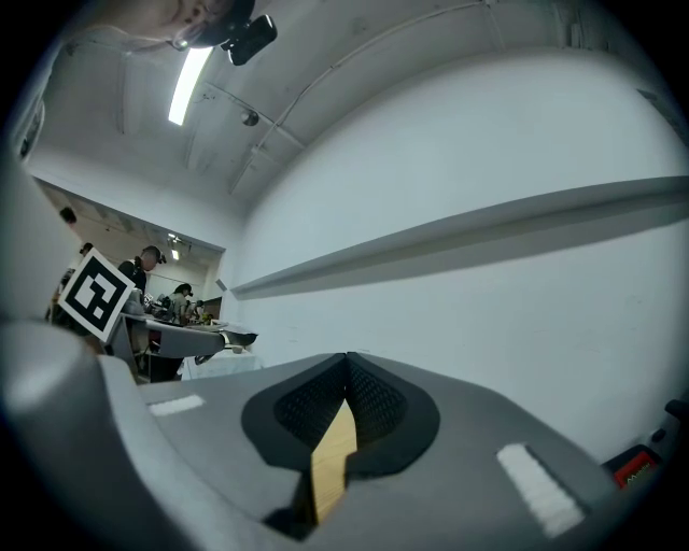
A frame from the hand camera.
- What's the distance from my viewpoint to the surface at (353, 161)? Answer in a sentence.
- From where the picture was taken, the surface at (353, 161) is about 0.921 m away.
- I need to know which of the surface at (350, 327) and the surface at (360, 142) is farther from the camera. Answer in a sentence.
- In terms of distance to the camera, between the surface at (350, 327) and the surface at (360, 142) the larger belongs to the surface at (360, 142).
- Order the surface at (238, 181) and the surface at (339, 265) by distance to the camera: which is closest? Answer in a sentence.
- Of the surface at (238, 181) and the surface at (339, 265), nearest the camera position is the surface at (339, 265).
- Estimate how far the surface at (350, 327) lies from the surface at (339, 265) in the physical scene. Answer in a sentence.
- The segment joining the surface at (339, 265) and the surface at (350, 327) has a length of 0.371 m.
